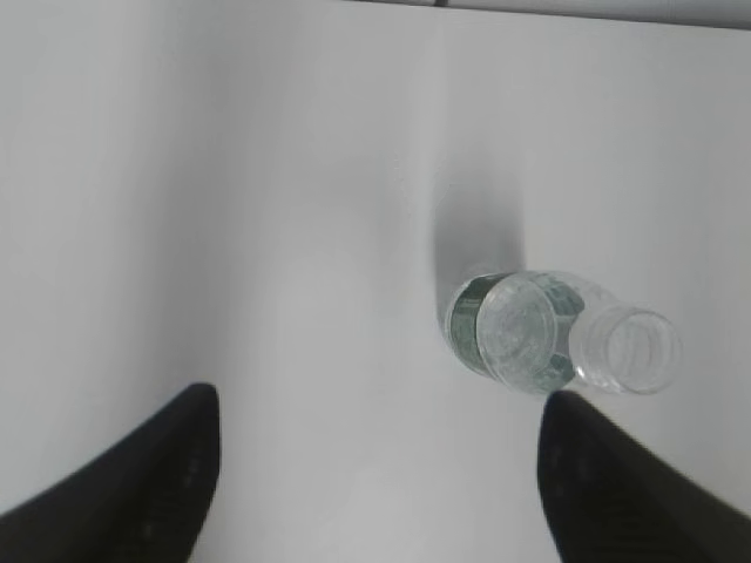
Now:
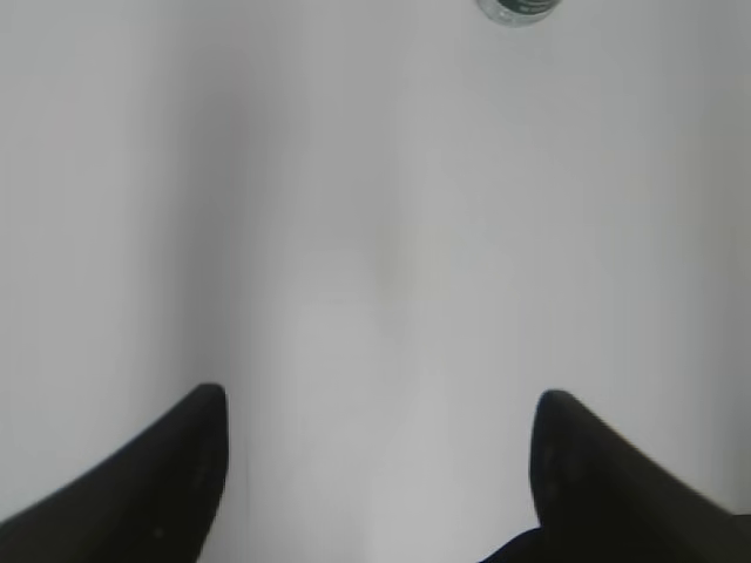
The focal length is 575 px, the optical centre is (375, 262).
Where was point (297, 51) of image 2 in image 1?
[240, 381]
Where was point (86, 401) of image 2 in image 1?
out of view
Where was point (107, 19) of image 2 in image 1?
[25, 340]
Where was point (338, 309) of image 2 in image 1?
out of view
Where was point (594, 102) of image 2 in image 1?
hidden
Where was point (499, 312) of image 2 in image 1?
out of view
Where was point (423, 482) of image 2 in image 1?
out of view
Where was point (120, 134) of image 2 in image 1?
[29, 477]
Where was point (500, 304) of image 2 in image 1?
out of view
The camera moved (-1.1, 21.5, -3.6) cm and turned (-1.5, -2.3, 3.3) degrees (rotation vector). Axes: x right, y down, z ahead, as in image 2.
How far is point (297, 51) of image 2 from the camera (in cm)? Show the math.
In image 1: (240, 381)
Lens distortion: small
Corrected for the turn = (240, 381) rotated by (1.5, 2.3, -3.3) degrees = (271, 371)
Disparity in y = 371 - 51 = 320 px
Pixels from centre = 371 - 262 = 109 px
Depth = (focal length * move down - pixels from centre * move ahead) / disparity = (575 * 21.5 - 109 * (-3.6)) / 320 = (12362.5 - (-392.4)) / 320 = 12754.9 / 320 = 39.9 cm
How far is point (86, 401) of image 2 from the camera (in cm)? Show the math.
In image 1: out of view, so can't triangulate
Estimated depth: about 37.8 cm
